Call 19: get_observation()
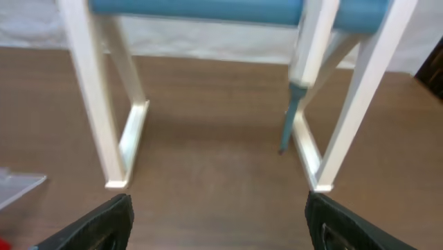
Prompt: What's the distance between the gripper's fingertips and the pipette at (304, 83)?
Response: About 14.5 cm.

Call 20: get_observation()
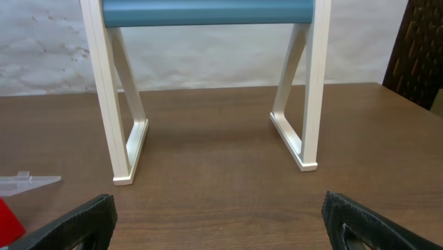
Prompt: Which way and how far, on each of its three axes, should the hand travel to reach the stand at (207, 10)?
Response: Left 2.1 cm; up 6.7 cm; forward 23.7 cm.

